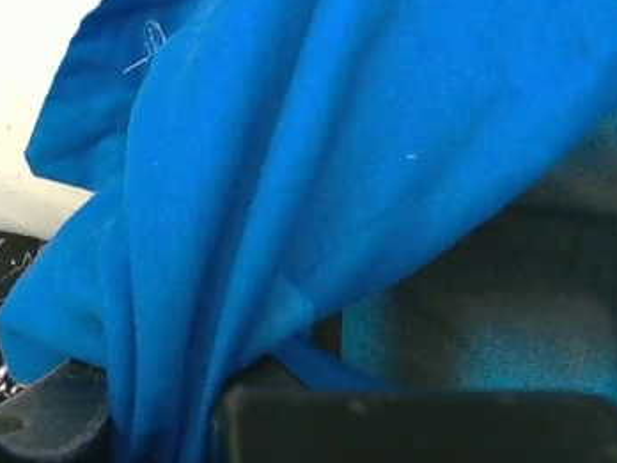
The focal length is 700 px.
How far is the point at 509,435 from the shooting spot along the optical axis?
3.5cm

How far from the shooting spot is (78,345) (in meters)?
0.09

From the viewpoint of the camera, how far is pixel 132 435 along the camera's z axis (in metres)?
0.08

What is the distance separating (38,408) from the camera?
74 mm

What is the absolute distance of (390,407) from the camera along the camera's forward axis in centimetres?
3.5

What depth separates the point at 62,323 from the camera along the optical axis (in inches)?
3.84

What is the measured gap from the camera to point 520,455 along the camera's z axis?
0.112ft
